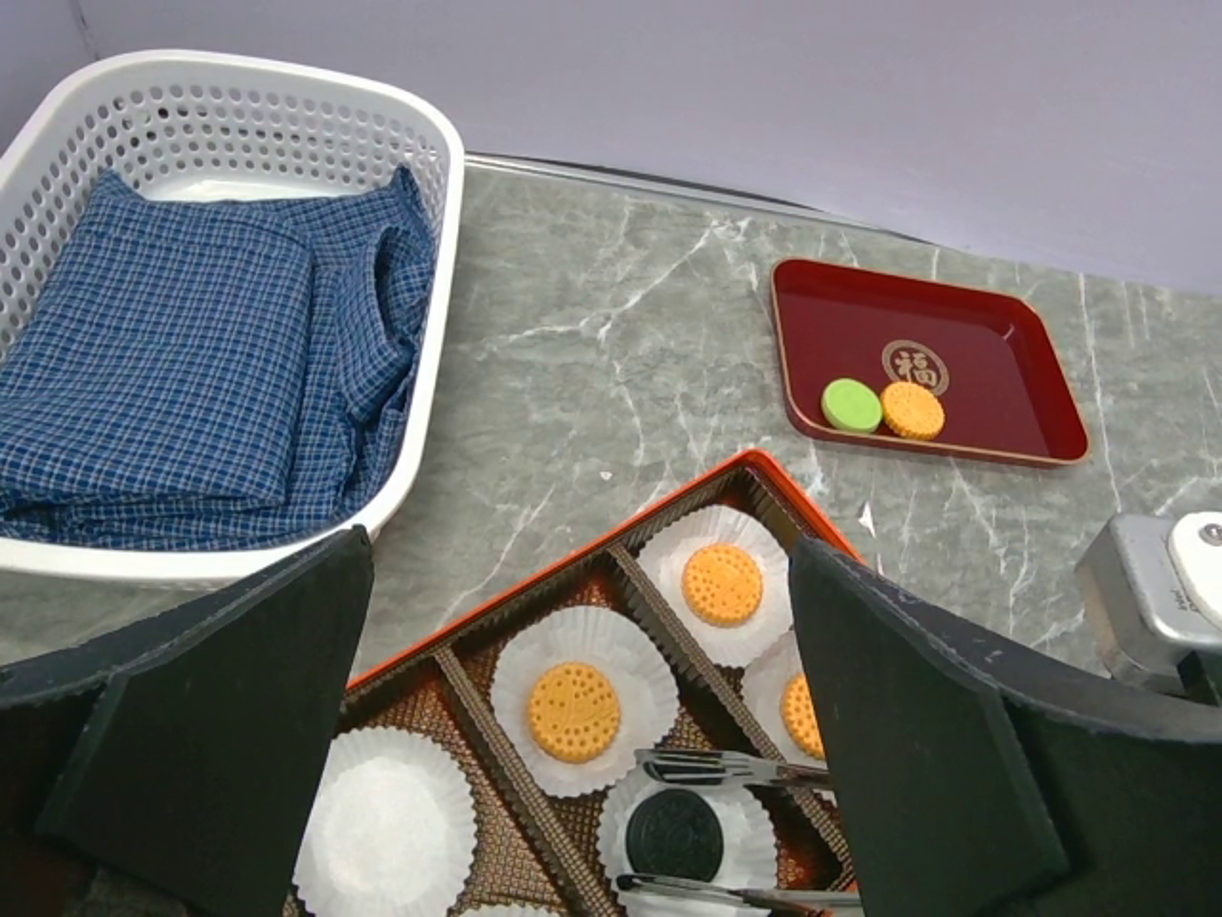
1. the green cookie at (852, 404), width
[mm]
45 millimetres or so.
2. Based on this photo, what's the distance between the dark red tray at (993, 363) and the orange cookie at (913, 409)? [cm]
The distance is about 11.7 centimetres.
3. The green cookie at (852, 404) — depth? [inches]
20.8 inches or so.
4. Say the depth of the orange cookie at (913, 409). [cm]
The depth is 53.5 centimetres.
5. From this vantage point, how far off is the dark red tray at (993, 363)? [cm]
Its depth is about 59.6 centimetres.
